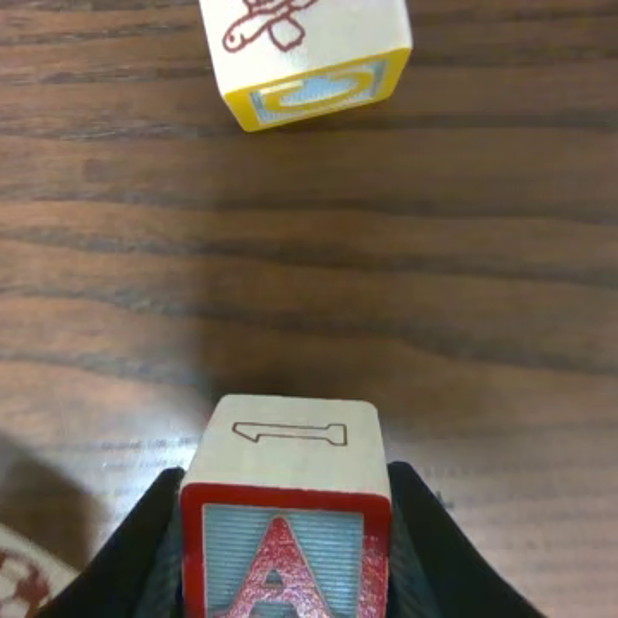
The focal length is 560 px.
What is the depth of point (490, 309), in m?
0.112
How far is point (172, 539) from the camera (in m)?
0.073
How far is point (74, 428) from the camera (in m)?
0.122
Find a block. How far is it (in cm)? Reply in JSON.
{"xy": [308, 54], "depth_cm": 8.2}
